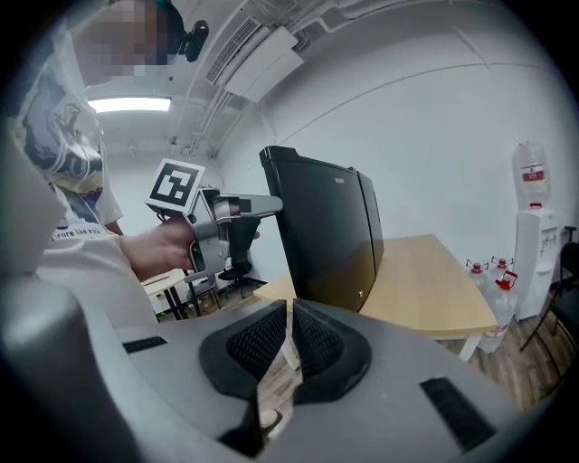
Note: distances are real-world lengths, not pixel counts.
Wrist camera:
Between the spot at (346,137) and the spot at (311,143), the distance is 41.1 centimetres.
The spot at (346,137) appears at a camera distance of 112.3 centimetres.
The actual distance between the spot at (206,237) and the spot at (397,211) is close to 133.6 centimetres.
